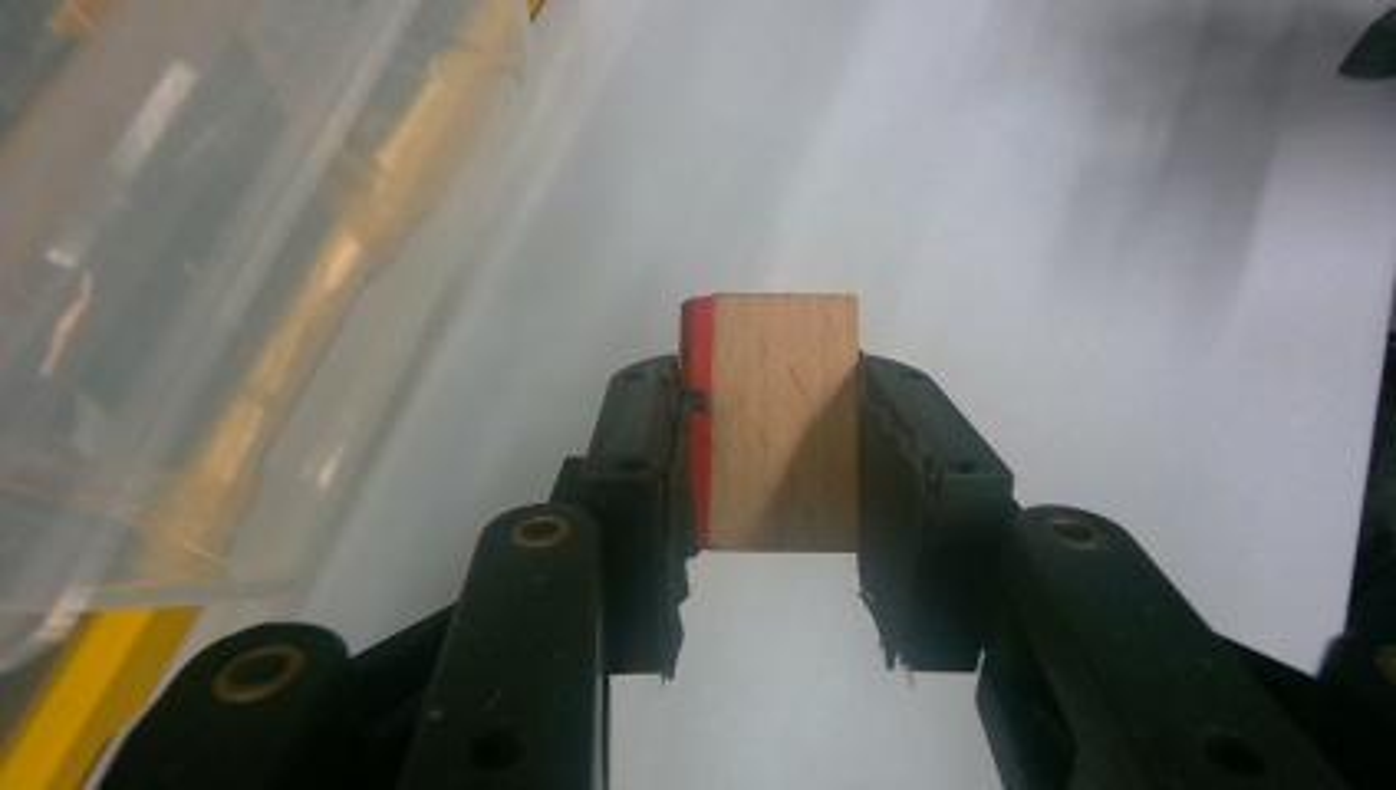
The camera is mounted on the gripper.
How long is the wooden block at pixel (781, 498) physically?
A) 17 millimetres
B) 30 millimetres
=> B)
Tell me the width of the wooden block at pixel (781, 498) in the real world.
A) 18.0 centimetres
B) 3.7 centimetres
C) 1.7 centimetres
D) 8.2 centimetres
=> C)
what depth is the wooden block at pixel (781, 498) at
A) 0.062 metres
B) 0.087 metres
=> B)
